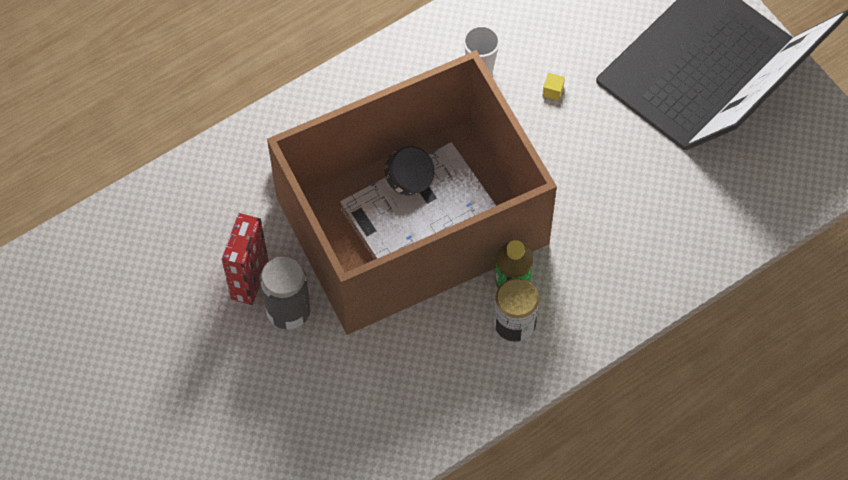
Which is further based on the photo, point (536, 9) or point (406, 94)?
point (536, 9)

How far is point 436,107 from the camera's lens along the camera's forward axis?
326.4 cm

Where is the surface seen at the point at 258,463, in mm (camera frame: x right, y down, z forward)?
(-279, 377, 3079)

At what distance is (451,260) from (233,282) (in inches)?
14.85

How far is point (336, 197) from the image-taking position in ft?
10.82

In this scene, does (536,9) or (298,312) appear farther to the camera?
(536,9)

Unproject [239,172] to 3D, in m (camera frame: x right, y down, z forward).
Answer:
(-0.336, -0.123, 3.326)

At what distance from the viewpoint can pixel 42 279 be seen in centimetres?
323.2

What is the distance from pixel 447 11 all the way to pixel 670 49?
16.86 inches

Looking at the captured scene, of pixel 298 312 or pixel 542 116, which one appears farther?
pixel 542 116

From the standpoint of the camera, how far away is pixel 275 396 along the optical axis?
10.277 feet

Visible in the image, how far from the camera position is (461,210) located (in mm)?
3254

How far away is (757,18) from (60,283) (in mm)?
1386

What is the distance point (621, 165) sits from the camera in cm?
332.9

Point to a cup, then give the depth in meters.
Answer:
(483, 44), 3.375 meters

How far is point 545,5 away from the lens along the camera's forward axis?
137.12 inches

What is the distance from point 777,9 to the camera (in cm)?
425.2

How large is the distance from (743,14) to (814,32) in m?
0.19
